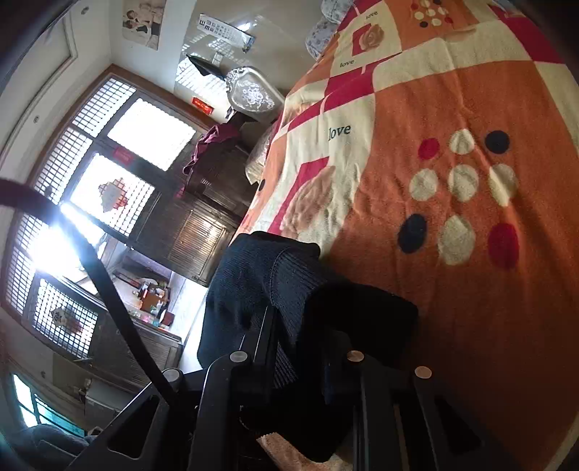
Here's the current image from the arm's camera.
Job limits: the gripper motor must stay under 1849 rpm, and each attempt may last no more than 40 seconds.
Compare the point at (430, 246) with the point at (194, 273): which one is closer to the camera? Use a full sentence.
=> Out of the point at (430, 246) and the point at (194, 273), closest to the camera is the point at (430, 246).
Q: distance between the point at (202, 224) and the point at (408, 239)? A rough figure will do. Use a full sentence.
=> The point at (202, 224) and the point at (408, 239) sit about 253 cm from each other.
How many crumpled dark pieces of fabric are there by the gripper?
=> Just one
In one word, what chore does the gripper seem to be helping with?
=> Laundry
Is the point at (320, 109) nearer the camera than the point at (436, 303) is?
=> No.
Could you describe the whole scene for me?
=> A black gripper is working at a dark piece of fabric on a colourful patterned cover in orange, cream and deep red. Behind it is a room with bright windows covered by grilles and dark wooden panels nearby. The view is tilted, and some clutter can be seen further back.
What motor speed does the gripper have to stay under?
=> 1849 rpm
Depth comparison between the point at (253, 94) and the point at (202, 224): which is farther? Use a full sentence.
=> Looking at the point at (253, 94) and the point at (202, 224), the one further back is the point at (202, 224).
